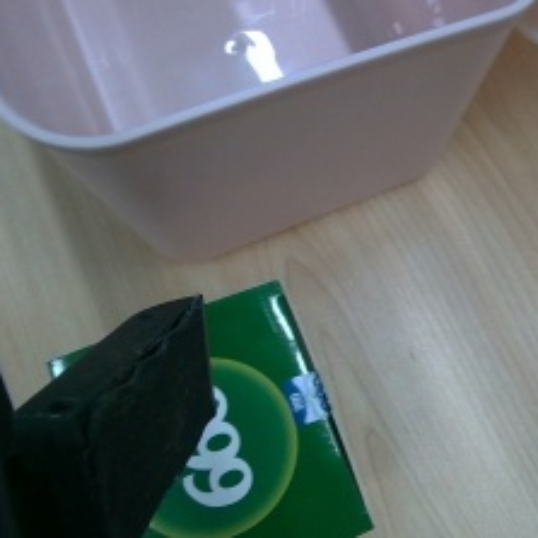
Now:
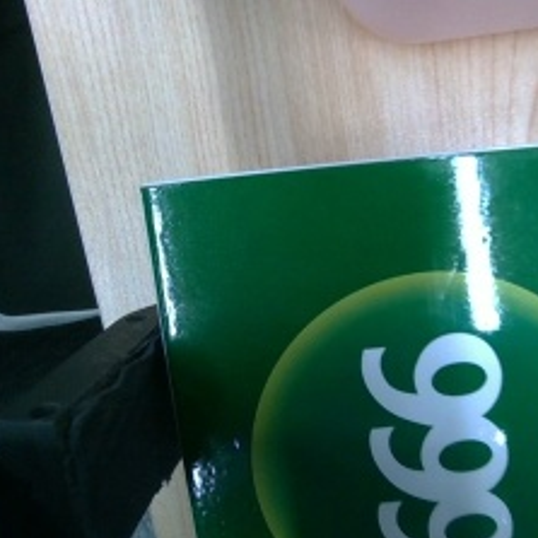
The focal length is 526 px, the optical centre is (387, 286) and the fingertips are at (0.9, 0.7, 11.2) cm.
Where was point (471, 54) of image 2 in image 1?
[243, 256]
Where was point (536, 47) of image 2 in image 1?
[279, 243]
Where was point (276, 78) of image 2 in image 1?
[131, 297]
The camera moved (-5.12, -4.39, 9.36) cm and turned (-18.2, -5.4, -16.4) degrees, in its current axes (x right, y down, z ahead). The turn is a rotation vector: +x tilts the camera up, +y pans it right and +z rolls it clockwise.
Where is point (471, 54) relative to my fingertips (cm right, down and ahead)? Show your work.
Match in image 1: (243, 256)
Lens distortion: small
Without the rotation = (243, 256) rotated by (18.2, 5.4, 16.4) degrees = (325, 48)
Shift in x = 325 - 471 = -146 px
Pixels from centre = 325 - 387 = -62 px
Depth = (focal length * move right - pixels from centre * move ahead) / shift = (526 * (-5.12) - (-62) * 9.36) / (-146) = (-2693.12 - (-580.32)) / (-146) = -2112.8 / (-146) = 14.5 cm
Right of the camera = (x - centre x) * depth / focal length = (471 - 387) * 14.5 / 526 = 2.3 cm
Down from the camera = (y - centre y) * depth / focal length = (54 - 286) * 14.5 / 526 = -6.4 cm
Offset = (right, down, depth) - fingertips = (2.3, -6.4, 14.5) - (0.9, 0.7, 11.2) = (1.4, -7.1, 3.3) cm
Between the fingers? no
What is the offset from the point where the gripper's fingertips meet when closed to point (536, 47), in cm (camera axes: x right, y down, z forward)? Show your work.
Match in image 1: (279, 243)
Lens distortion: small
Without the rotation = (279, 243) rotated by (18.2, 5.4, 16.4) degrees = (365, 43)
Shift in x = 365 - 536 = -171 px
Pixels from centre = 365 - 387 = -22 px
Depth = (focal length * move right - pixels from centre * move ahead) / shift = (526 * (-5.12) - (-22) * 9.36) / (-171) = (-2693.12 - (-205.92)) / (-171) = -2487.2 / (-171) = 14.5 cm
Right of the camera = (x - centre x) * depth / focal length = (536 - 387) * 14.5 / 526 = 4.1 cm
Down from the camera = (y - centre y) * depth / focal length = (47 - 286) * 14.5 / 526 = -6.6 cm
Offset = (right, down, depth) - fingertips = (4.1, -6.6, 14.5) - (0.9, 0.7, 11.2) = (3.2, -7.3, 3.3) cm
Between the fingers? no
